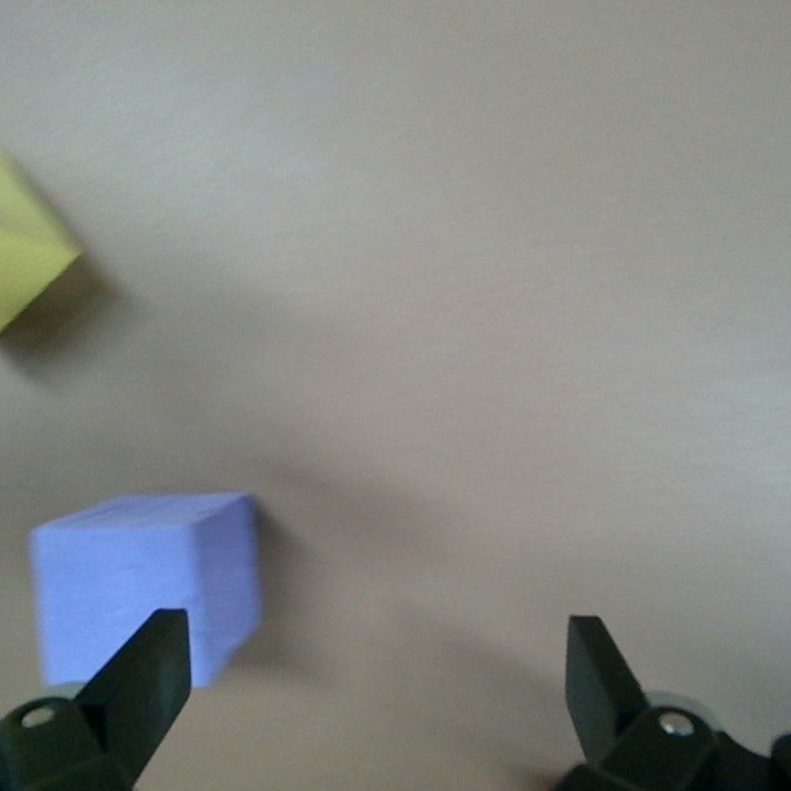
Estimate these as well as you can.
Input: Judged from the camera's view, is the sentence 'the purple block @ (128, 556) is not on the gripper's right' false or true?
Output: True.
Input: Which of right or left would make the claim 'the purple block @ (128, 556) isn't on the gripper's ___' the truth, judging by the camera view?
Output: Right.
